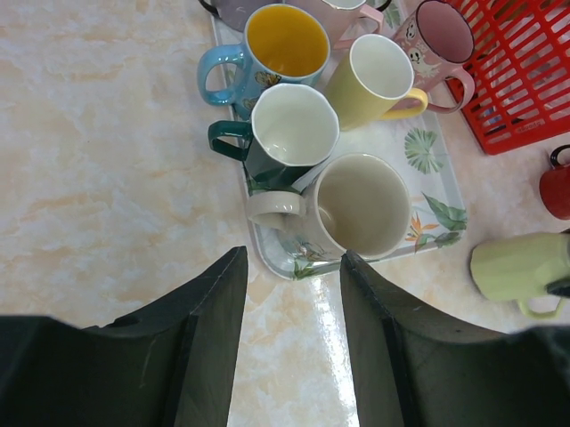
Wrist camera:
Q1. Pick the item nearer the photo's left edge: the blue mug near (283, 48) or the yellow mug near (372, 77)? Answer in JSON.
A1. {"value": "the blue mug"}

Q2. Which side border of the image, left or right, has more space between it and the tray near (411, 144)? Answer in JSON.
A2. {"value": "left"}

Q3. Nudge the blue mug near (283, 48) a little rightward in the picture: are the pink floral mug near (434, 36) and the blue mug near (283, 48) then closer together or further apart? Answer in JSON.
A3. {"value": "closer together"}

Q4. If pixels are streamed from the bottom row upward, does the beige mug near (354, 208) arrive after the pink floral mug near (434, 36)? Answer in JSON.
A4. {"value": "no"}

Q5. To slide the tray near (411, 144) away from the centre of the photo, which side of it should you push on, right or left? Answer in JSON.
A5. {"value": "left"}

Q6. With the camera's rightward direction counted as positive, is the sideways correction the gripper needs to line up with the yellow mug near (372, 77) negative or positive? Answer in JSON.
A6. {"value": "positive"}

